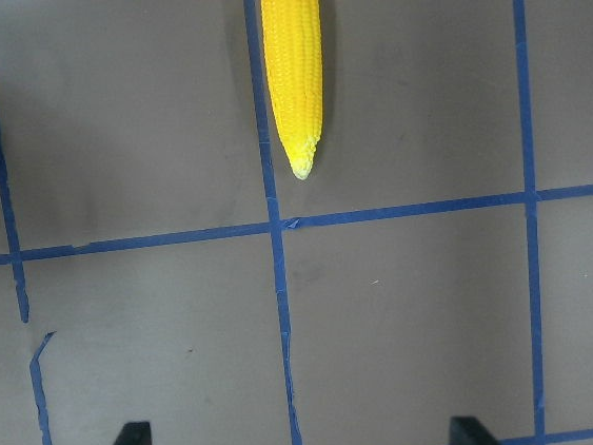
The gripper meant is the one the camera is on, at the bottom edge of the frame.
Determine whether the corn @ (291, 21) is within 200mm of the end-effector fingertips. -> nope
